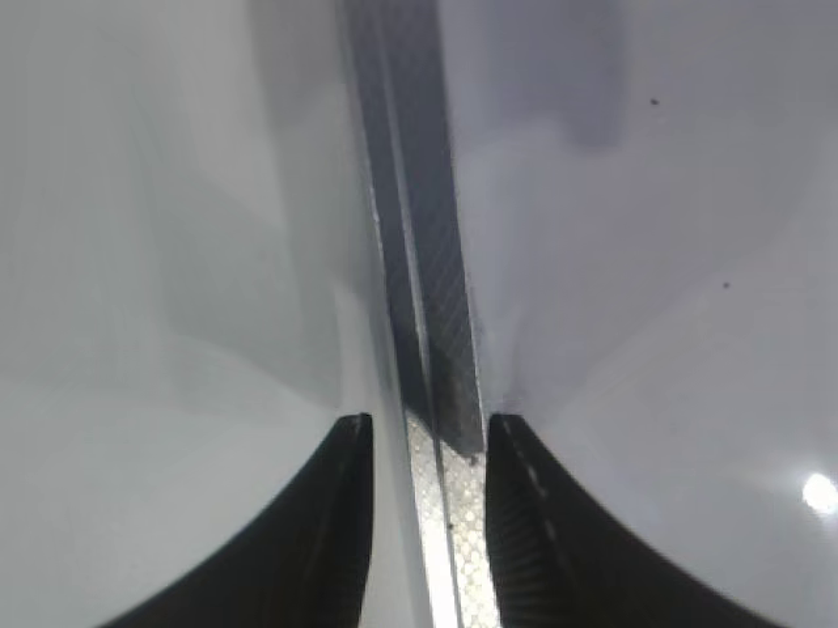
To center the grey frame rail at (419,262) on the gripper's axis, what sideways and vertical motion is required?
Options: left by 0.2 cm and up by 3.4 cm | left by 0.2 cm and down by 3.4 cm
left by 0.2 cm and up by 3.4 cm
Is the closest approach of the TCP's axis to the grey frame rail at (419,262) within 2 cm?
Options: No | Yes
No
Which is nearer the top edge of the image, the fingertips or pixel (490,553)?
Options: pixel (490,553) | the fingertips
the fingertips
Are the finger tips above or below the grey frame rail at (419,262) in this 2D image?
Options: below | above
below
